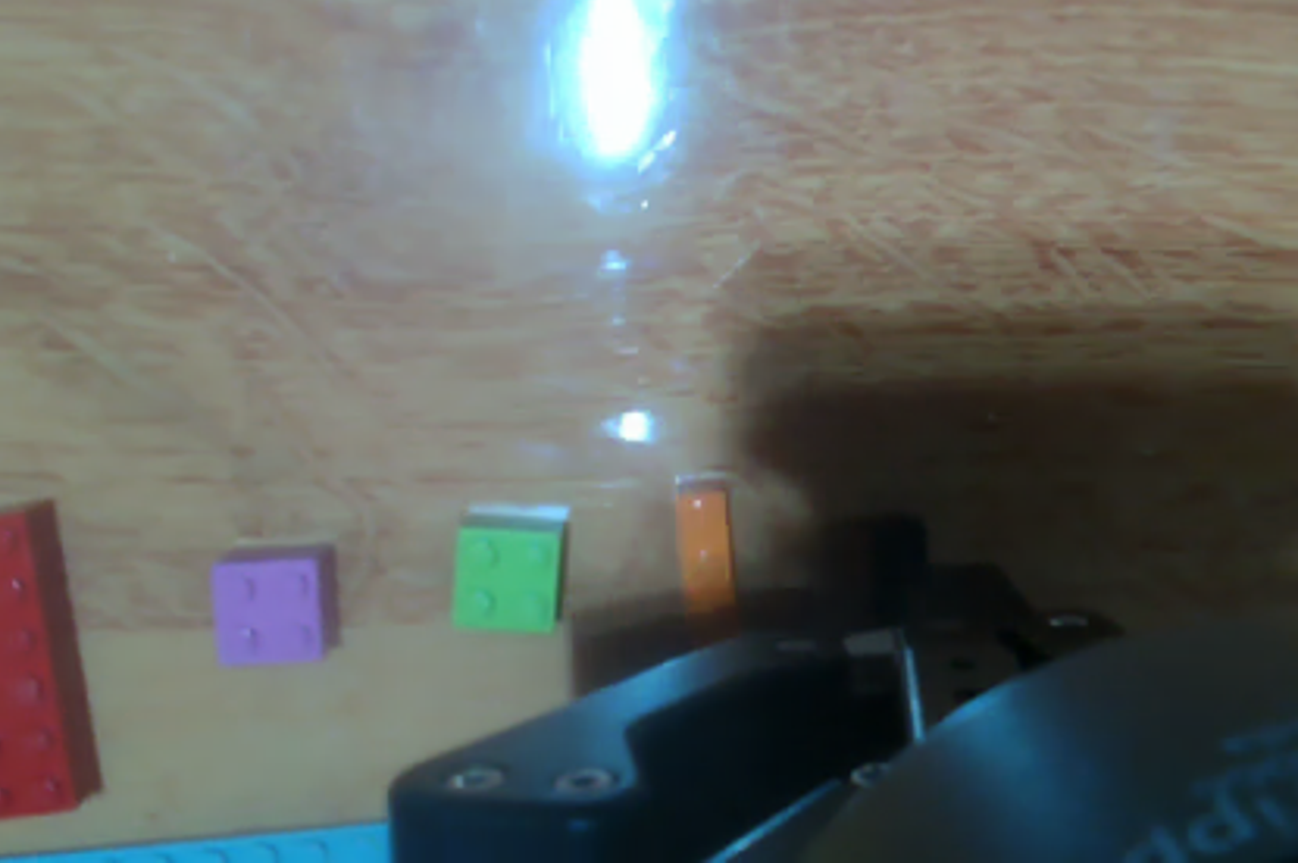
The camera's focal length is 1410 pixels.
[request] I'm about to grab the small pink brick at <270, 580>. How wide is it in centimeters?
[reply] 1.8 cm.
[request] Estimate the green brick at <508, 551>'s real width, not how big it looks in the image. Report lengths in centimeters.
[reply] 1.6 cm.
